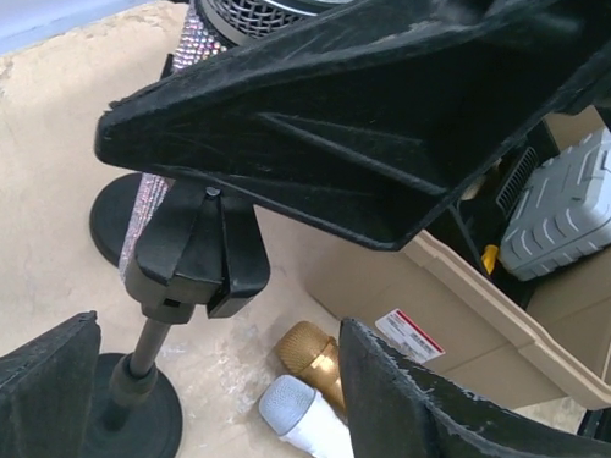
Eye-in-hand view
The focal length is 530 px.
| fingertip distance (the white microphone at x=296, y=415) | 29 centimeters |
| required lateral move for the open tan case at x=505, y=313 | Right |
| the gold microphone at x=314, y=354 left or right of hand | Right |
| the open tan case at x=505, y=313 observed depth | 36 centimeters |
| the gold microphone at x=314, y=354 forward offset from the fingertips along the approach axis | 14 centimeters |
